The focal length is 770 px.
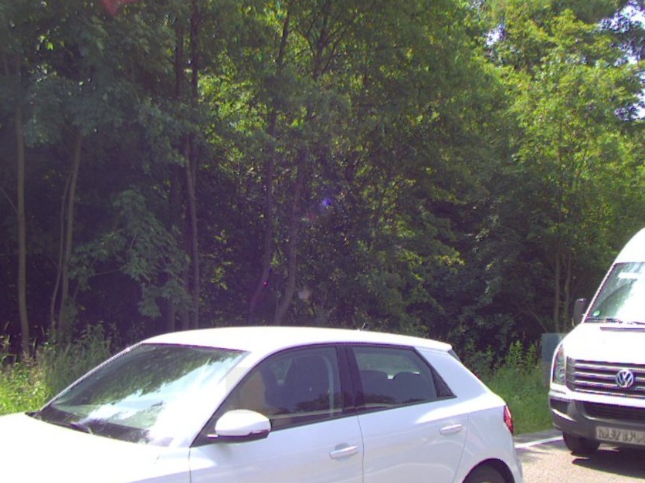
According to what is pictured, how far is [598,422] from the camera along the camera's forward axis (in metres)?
7.75

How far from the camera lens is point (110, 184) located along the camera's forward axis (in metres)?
16.4

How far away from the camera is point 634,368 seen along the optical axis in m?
7.56

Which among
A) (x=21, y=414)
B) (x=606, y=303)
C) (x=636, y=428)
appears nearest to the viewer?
(x=21, y=414)

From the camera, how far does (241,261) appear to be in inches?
730

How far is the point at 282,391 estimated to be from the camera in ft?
14.0

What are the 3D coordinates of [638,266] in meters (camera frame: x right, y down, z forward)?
(3.58, 0.30, 9.23)

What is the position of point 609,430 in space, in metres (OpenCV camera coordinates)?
(2.75, 1.78, 7.65)

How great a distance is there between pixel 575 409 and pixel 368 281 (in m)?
9.44

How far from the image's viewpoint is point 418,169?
2028cm

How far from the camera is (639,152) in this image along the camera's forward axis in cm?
3853

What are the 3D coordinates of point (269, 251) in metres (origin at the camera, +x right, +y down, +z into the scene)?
(-1.50, 0.27, 21.31)

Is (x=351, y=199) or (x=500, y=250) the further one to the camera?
(x=500, y=250)

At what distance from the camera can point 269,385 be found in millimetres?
4143

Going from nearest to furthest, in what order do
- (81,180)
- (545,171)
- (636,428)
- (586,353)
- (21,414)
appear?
1. (21,414)
2. (636,428)
3. (586,353)
4. (81,180)
5. (545,171)

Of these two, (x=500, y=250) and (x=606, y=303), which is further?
(x=500, y=250)

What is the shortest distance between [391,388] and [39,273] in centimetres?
1945

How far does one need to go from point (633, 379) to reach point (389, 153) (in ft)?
42.3

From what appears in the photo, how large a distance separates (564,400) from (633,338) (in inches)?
34.9

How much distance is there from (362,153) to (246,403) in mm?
15613

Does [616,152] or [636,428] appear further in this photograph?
[616,152]

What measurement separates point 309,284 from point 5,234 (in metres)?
7.46

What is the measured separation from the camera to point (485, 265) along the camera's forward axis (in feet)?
106
